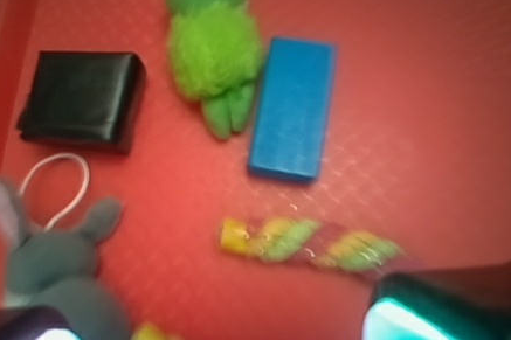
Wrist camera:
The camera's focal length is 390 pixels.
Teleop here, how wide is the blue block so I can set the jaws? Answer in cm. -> Roughly 2.8 centimetres
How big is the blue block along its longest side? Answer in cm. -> Roughly 6.0 centimetres
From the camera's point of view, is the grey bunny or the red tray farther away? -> The red tray
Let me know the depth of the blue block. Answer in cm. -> Roughly 16.1 centimetres
